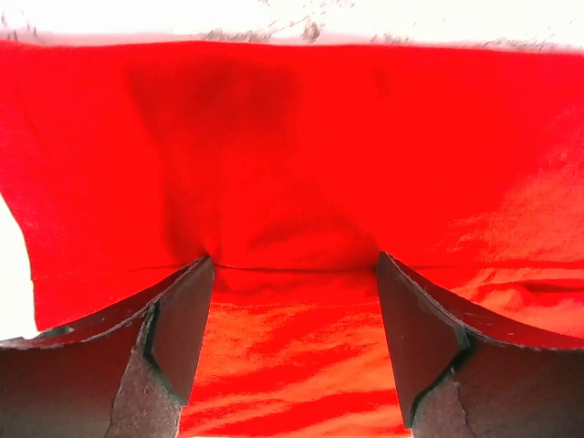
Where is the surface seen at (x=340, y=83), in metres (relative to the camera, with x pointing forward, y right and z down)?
(0.115, 0.014, -0.044)

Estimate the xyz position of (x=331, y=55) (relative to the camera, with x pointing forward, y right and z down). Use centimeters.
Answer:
(11.1, 1.1, -5.1)

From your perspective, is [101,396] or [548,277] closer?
[101,396]

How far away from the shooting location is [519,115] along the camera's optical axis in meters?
0.126

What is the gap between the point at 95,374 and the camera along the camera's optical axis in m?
0.063

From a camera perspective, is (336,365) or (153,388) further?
(336,365)

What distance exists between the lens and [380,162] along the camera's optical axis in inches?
5.12

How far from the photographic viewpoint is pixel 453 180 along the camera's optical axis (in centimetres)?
13.7

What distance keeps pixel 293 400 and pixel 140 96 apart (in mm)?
167

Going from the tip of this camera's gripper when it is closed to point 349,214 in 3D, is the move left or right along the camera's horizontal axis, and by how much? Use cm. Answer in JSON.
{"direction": "right", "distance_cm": 2.2}

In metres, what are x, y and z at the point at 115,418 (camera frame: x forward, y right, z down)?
(0.071, -0.036, 0.040)

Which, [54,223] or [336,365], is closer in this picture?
[54,223]

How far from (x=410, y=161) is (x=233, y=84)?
6.8cm

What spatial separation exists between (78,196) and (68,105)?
3.2 cm

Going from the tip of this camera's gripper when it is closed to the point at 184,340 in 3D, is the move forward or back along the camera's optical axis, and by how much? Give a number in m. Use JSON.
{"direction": "back", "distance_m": 0.039}

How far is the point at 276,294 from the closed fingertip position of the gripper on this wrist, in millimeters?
15

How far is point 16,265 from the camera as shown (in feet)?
0.486

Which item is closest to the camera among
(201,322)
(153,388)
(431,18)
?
(153,388)

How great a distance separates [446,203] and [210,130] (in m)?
0.094

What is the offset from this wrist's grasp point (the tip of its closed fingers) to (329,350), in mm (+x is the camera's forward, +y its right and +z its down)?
(25, 18, 45)

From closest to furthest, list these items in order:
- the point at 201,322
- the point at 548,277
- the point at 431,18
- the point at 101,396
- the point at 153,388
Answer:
the point at 101,396 < the point at 153,388 < the point at 431,18 < the point at 201,322 < the point at 548,277

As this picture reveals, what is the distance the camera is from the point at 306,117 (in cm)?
11.9

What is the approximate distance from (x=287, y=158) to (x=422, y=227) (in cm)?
6.3

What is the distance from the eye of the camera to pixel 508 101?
0.403 feet

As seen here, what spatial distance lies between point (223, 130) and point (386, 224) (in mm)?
72

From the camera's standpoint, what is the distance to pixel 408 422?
10.9cm

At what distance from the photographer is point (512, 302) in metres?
0.169
